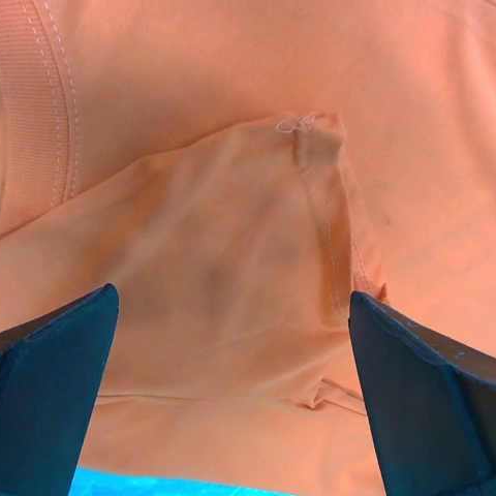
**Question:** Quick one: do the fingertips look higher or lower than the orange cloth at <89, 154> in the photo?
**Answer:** Lower.

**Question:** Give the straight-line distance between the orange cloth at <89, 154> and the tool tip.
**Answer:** About 7.8 cm.

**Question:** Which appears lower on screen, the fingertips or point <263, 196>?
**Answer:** The fingertips.

